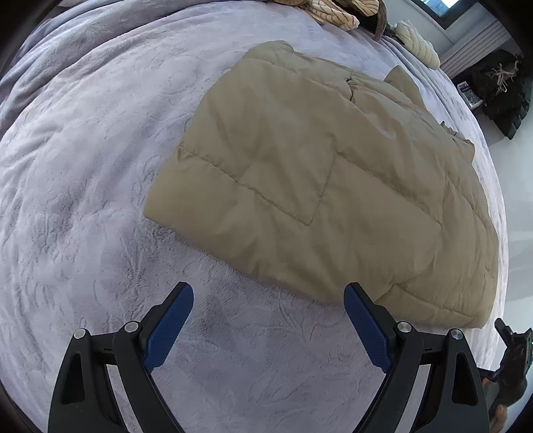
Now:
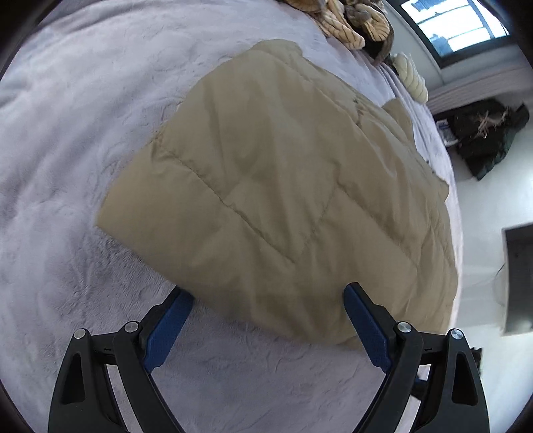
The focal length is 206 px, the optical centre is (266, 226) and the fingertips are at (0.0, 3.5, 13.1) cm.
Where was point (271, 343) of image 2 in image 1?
[305, 310]
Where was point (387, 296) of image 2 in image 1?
[406, 251]
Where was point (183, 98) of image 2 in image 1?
[195, 111]
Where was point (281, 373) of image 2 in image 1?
[316, 341]
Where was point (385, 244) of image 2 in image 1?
[396, 200]
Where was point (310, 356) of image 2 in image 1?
[344, 325]
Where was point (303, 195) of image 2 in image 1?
[306, 167]
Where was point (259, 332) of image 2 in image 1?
[292, 298]
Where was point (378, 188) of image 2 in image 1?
[376, 149]
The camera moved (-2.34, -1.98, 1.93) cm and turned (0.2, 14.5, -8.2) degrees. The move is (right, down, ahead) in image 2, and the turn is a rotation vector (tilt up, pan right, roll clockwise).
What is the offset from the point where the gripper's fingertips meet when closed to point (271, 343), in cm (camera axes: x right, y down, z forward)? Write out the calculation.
Match in image 1: (305, 310)
Lens distortion: too large to triangulate
Depth by eye ~ 13.9 cm
Right of the camera ~ 0.4 cm
Down from the camera ~ 8.9 cm
Offset = (right, down, depth) - fingertips = (0.4, 8.9, 13.9) - (0.0, 3.5, 13.1) = (0.4, 5.4, 0.8) cm
Would the fingertips close on that exact spot? no
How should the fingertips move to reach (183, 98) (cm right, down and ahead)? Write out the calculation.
Match in image 1: (195, 111)
Lens distortion: too large to triangulate
Depth by eye ~ 13.7 cm
Right of the camera ~ -7.0 cm
Down from the camera ~ -10.8 cm
Offset = (right, down, depth) - fingertips = (-7.0, -10.8, 13.7) - (0.0, 3.5, 13.1) = (-7.0, -14.3, 0.6) cm
Would the fingertips close on that exact spot? no
